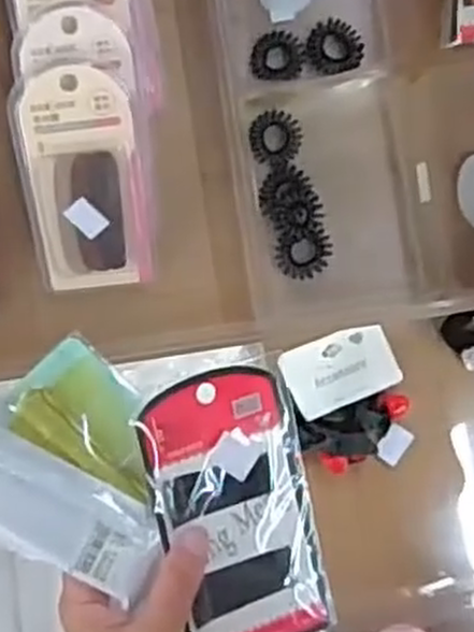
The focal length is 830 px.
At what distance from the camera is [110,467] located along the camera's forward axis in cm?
38.9

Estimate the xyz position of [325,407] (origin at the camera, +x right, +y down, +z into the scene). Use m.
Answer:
(0.053, 0.055, 0.515)

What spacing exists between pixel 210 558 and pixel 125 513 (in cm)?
4.7

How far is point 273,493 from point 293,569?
3.9 cm

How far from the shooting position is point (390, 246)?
526mm

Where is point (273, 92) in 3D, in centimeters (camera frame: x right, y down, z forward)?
(2.2, -14.0, 51.2)

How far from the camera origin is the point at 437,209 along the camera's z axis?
1.728ft

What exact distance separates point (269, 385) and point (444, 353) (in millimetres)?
170

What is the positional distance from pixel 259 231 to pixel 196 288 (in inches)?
2.20

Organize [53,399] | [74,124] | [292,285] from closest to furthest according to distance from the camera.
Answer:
[53,399]
[74,124]
[292,285]

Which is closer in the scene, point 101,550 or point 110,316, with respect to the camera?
point 101,550

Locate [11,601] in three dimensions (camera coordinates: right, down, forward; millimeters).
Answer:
(-141, 177, 525)

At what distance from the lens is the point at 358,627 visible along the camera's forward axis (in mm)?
537

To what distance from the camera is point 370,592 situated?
1.762 ft

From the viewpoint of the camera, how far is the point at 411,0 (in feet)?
1.679

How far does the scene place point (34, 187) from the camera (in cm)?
47.3

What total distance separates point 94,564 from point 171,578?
0.117ft

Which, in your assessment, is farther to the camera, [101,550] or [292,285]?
[292,285]

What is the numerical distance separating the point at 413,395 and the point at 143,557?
222 millimetres

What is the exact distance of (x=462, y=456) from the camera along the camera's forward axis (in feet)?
1.790

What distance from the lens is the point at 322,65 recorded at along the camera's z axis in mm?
515

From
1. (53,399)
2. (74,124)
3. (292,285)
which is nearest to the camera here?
(53,399)

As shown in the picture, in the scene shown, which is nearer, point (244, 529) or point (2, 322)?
point (244, 529)
